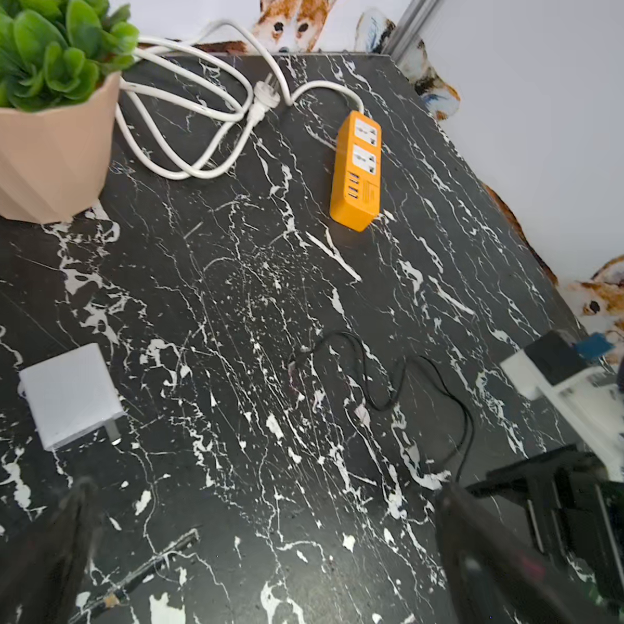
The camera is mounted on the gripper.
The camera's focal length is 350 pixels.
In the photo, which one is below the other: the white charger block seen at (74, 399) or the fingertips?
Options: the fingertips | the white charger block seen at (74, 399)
the fingertips
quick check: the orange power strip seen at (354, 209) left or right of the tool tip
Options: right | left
right
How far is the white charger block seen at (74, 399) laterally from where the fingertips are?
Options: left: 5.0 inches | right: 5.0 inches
left: 5.0 inches
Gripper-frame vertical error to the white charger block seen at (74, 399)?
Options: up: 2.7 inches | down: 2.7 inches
down: 2.7 inches
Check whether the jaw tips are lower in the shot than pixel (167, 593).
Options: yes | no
no
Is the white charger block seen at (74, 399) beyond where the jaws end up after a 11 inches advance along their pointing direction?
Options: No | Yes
No
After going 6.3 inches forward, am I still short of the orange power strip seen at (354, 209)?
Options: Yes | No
Yes
